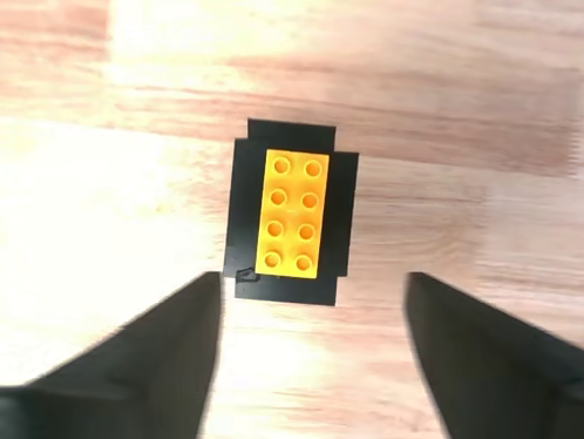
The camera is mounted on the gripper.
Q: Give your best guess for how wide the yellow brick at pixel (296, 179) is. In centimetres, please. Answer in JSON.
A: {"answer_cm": 3.2}
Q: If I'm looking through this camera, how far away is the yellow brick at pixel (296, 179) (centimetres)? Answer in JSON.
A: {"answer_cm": 24.1}
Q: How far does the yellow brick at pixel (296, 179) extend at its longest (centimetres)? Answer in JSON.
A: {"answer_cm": 6.4}
